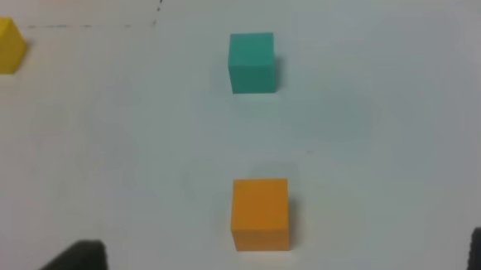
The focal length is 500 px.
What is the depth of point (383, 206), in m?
0.390
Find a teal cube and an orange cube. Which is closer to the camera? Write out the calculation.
Teal cube: pixel (252, 62), depth ≈ 44.1 cm
Orange cube: pixel (261, 213), depth ≈ 34.9 cm
Comparison: 34.9 < 44.1
Answer: orange cube
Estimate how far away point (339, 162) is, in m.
0.418
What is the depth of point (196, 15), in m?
0.550
